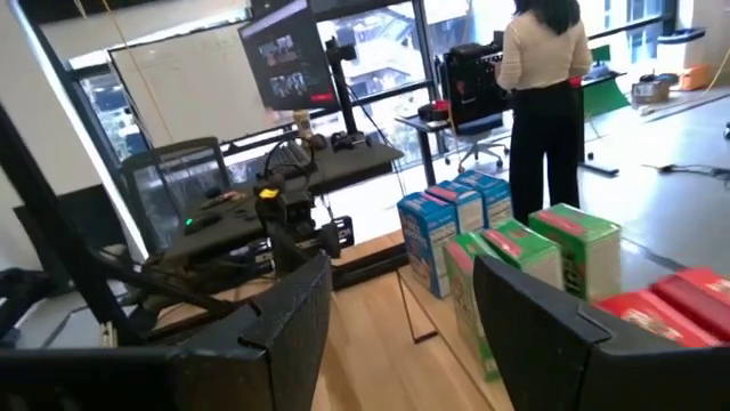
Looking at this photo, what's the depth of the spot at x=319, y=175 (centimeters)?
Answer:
120
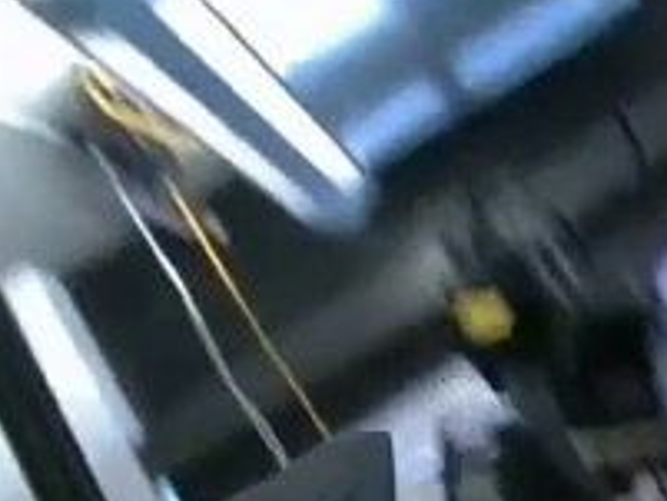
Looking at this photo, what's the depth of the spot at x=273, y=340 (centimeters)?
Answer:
311
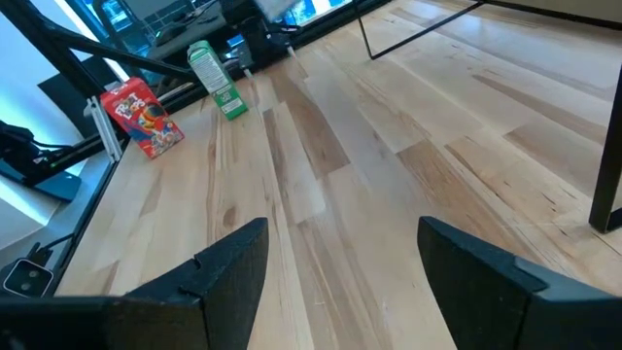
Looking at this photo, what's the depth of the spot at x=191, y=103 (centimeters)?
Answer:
72
